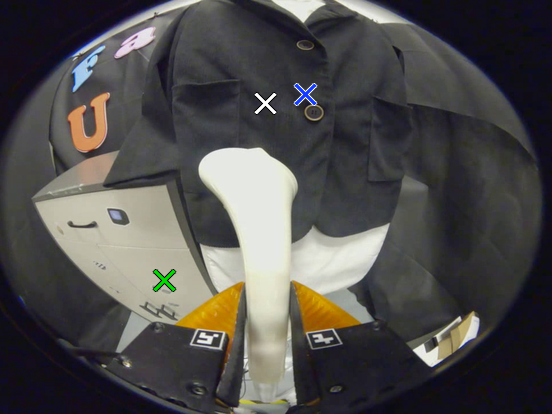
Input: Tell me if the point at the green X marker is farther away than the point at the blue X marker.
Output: yep
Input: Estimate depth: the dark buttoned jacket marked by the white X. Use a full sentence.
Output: The camera sees the dark buttoned jacket marked by the white X at a depth of 0.199 m.
